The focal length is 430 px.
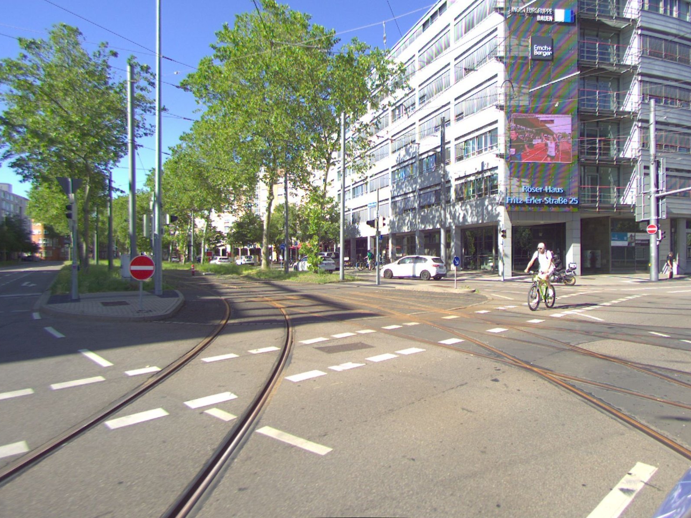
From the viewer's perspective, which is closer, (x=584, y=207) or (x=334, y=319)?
(x=334, y=319)

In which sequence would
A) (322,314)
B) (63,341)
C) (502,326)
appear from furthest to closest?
(322,314) > (502,326) > (63,341)

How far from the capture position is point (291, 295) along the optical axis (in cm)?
1595

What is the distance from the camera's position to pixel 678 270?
32.3 metres

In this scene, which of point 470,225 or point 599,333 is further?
point 470,225

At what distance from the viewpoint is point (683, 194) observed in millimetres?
31122

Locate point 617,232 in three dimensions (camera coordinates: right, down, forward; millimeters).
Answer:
(20926, -1964, 32151)

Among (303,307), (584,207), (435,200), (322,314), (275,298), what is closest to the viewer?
(322,314)

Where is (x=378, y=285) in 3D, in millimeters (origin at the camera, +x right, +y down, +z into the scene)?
(1573, 1201, 19894)

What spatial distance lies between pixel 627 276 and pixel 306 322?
2758 centimetres

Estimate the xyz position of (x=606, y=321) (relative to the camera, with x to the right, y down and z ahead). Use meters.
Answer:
(5.84, 1.35, 9.39)

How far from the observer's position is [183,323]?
954 centimetres

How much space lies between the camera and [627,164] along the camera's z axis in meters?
30.9

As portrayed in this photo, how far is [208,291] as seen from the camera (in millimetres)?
17879

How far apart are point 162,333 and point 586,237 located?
1372 inches

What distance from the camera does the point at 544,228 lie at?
3885 cm

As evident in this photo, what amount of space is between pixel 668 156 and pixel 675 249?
711 centimetres

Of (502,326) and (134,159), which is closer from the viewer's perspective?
(502,326)

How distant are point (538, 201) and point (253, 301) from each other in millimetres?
24521

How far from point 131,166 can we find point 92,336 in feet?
40.2

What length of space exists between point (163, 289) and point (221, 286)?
268 cm

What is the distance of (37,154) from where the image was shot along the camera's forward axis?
3055 cm

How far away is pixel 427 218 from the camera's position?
39.7m
